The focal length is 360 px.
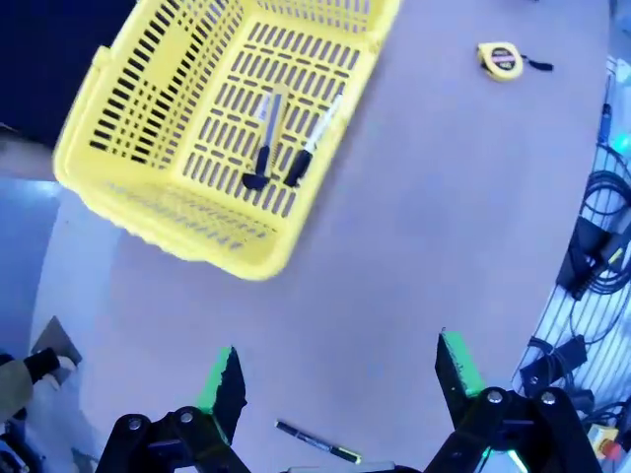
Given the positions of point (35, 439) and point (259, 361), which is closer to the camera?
point (259, 361)

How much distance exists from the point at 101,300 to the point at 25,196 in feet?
5.429

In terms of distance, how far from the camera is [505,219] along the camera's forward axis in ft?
1.379

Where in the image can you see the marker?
[312, 142]

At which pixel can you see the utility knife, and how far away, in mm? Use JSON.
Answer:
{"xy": [263, 160], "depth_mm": 432}

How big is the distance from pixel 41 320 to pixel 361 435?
6.144 feet

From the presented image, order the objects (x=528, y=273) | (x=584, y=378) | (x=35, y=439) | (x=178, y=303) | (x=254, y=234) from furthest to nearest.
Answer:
(x=35, y=439) → (x=584, y=378) → (x=178, y=303) → (x=528, y=273) → (x=254, y=234)

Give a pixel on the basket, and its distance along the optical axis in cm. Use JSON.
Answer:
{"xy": [187, 231], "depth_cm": 28.6}

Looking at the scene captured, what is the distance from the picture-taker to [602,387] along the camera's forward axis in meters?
0.532

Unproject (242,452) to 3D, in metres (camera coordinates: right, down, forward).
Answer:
(-0.108, 0.317, 0.461)

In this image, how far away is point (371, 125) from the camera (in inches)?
17.22

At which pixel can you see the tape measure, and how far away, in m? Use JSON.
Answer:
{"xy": [500, 58], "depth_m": 0.397}

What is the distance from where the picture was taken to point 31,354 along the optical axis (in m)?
1.515

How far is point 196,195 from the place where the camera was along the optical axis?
0.437 meters

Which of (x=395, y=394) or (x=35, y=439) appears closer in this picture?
(x=395, y=394)

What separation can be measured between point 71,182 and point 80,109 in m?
0.074

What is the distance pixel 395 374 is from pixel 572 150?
1.327ft

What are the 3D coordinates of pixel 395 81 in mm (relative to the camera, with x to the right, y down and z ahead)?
(108, -211, 433)

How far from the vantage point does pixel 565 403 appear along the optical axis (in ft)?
0.265

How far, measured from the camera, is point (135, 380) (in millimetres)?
478

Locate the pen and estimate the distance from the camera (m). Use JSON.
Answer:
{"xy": [315, 441], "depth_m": 0.444}

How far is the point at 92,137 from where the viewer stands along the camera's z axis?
306mm
